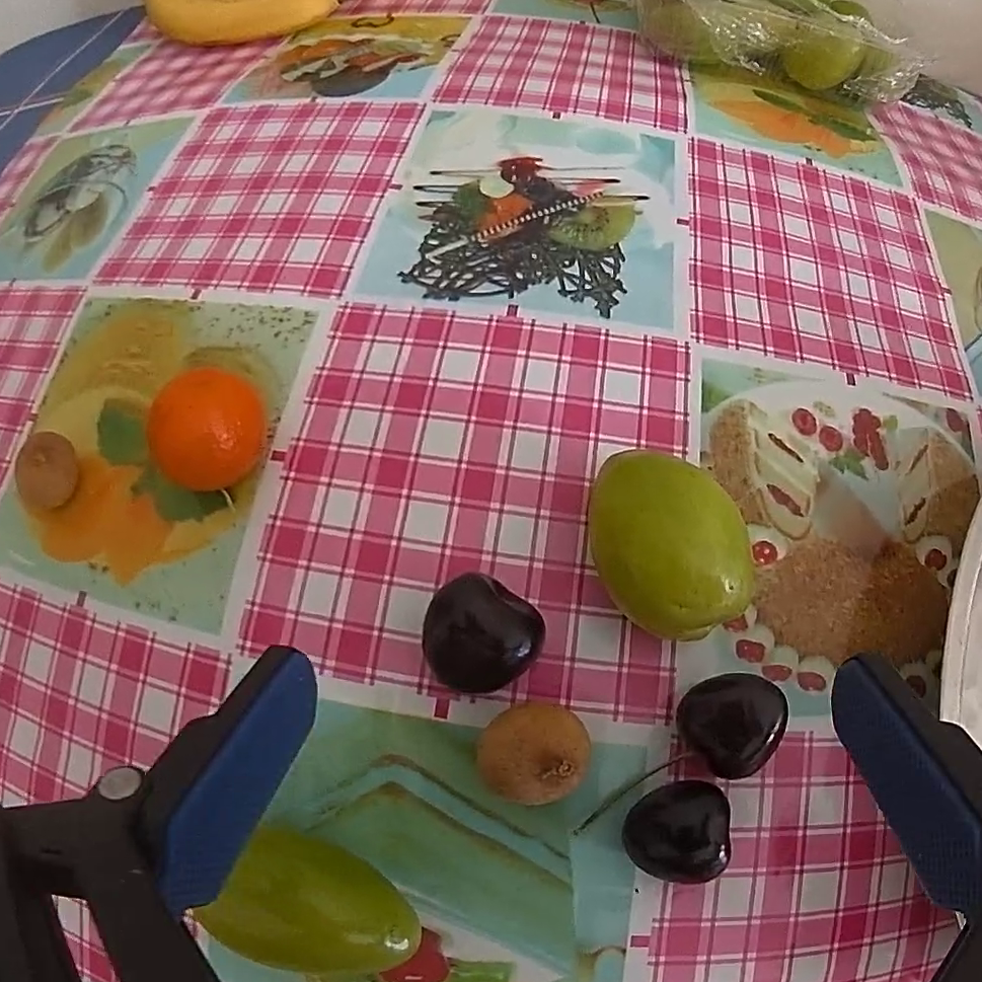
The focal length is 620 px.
How wide does the dark plum at [482, 630] measure, in centimeters? Just the number.
2.7
How broad is the green fruit at [668, 539], in centimeters? Just the number.
3.8
Compute the norm of the vector from the green fruit at [668, 539] to the small brown fruit at [533, 754]. Report lengths in centimeters. Just the number.
5.8
